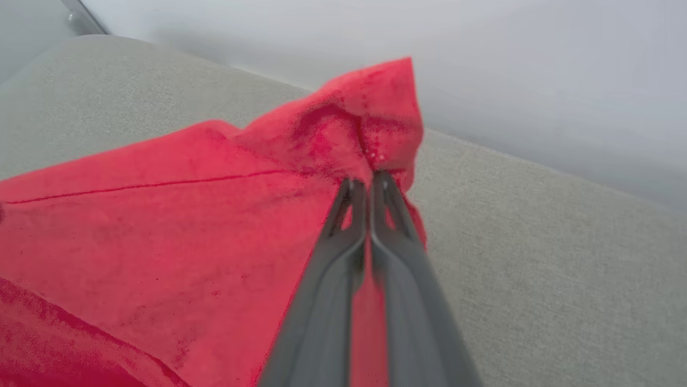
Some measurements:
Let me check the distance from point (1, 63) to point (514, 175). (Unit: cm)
Approximately 104.0 cm
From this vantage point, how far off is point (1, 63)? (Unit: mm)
Approximately 775 mm
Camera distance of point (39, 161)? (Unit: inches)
Approximately 16.4 in
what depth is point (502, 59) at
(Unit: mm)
Approximately 431 mm
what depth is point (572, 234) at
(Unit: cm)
Approximately 32.0 cm
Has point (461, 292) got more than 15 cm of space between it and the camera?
Yes
